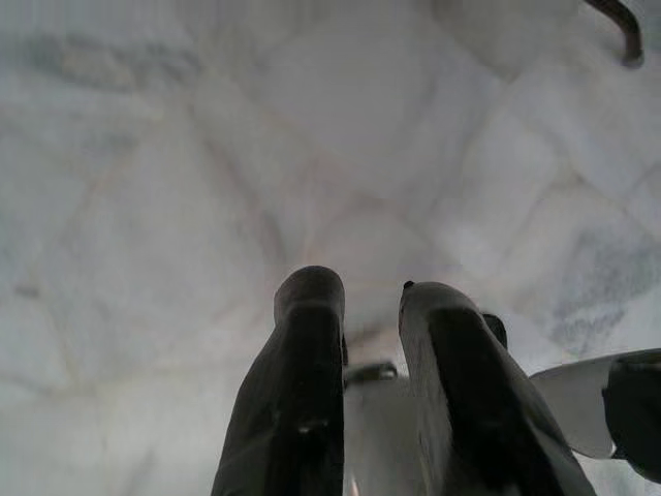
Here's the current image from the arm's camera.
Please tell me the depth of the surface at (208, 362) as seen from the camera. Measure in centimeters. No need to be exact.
roughly 64 centimeters
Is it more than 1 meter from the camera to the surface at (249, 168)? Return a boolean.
false
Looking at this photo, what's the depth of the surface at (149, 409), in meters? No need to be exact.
roughly 0.63 meters
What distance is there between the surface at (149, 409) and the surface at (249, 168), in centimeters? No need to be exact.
roughly 40 centimeters
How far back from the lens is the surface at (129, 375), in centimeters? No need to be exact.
roughly 63 centimeters
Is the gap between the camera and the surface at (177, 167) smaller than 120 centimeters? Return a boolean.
true
